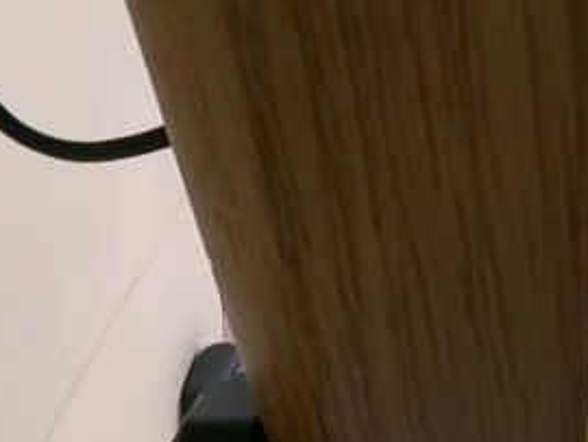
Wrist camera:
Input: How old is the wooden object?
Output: Can't tell from the photo.
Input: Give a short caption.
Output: Close-up of wood grain against a pale background
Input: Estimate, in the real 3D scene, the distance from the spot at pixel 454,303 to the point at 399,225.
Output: 7 millimeters.
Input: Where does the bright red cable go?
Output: The cable is black, not red; it goes behind the wood.
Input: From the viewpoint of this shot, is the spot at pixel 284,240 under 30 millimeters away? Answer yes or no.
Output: No.
